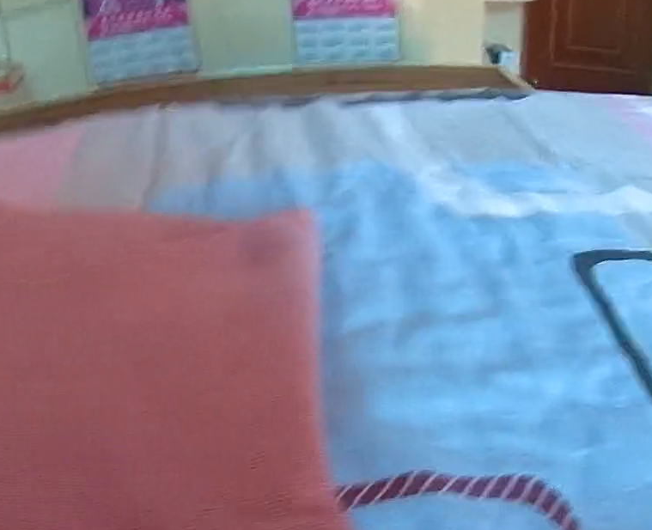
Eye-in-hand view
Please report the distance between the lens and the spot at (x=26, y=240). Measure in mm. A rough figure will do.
about 312 mm
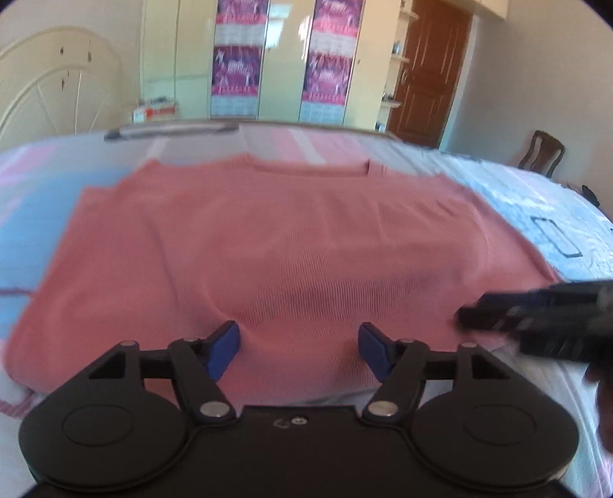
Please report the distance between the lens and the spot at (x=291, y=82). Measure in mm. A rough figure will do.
about 2011 mm
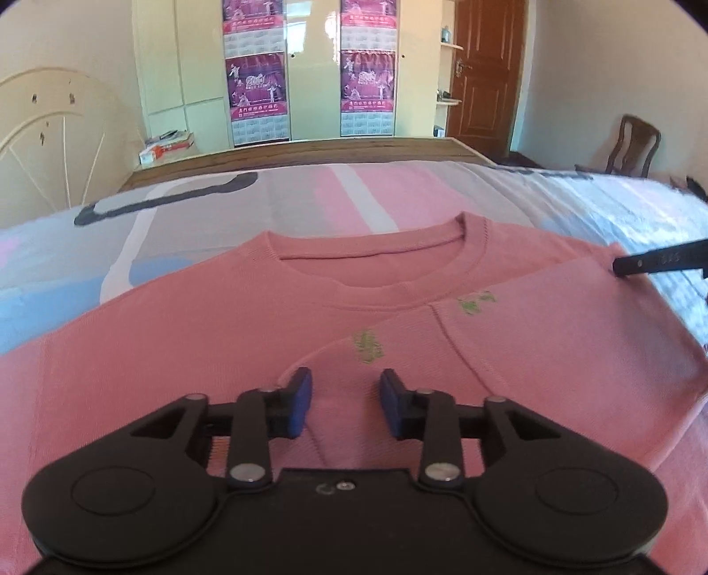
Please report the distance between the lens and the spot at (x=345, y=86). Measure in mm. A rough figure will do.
about 1895 mm
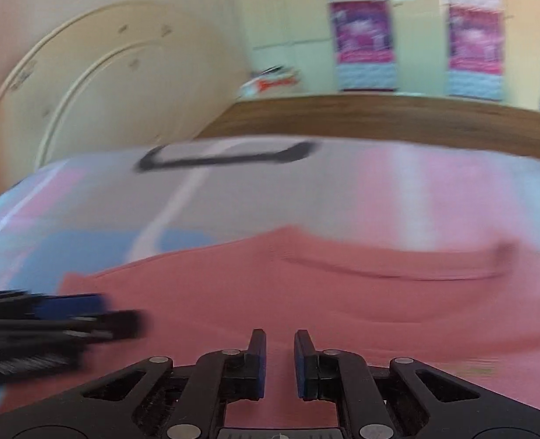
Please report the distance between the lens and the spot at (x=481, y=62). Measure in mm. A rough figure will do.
about 1634 mm
